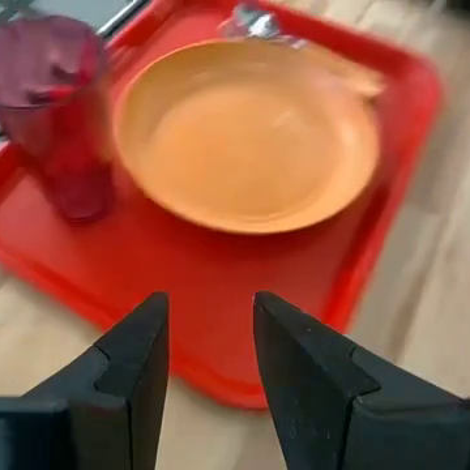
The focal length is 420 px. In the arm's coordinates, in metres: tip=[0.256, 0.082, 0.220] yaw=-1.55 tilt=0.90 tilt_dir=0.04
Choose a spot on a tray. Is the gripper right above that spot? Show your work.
Tray: pixel (101, 263)
Going straight down, the gripper lands at: (199, 430)
Offset right in the picture ≈ -0.082 m
Offset up in the picture ≈ 0.134 m
Picture right, in the arm's axes = (cos(yaw), sin(yaw)) = (cos(-1.55), sin(-1.55)) = (0.021, -1.000)
Picture up, in the arm's axes = (-sin(yaw), cos(yaw)) = (1.000, 0.021)
Move = offset right × picture right + offset up × picture up = -0.082 × (0.021, -1.000) + 0.134 × (1.000, 0.021) = (0.132, 0.085) m
New position = tip + move = (0.256, 0.082) + (0.132, 0.085) = (0.388, 0.167) m
Length of the move = √(0.132² + 0.085²) = 0.157 m
Lined up (within 0.02 m)? 0.157 ≥ 0.02, so no
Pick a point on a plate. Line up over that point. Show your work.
Plate: pixel (246, 132)
Going straight down, the gripper lands at: (199, 430)
Offset right in the picture ≈ 0.056 m
Offset up in the picture ≈ 0.285 m
Picture right, in the arm's axes = (cos(yaw), sin(yaw)) = (cos(-1.55), sin(-1.55)) = (0.021, -1.000)
Picture up, in the arm's axes = (-sin(yaw), cos(yaw)) = (1.000, 0.021)
Move = offset right × picture right + offset up × picture up = 0.056 × (0.021, -1.000) + 0.285 × (1.000, 0.021) = (0.286, -0.050) m
New position = tip + move = (0.256, 0.082) + (0.286, -0.050) = (0.542, 0.032) m
Length of the move = √(0.286² + (-0.050)²) = 0.290 m
Lined up before the move (within 0.02 m)? 0.290 ≥ 0.02, so no
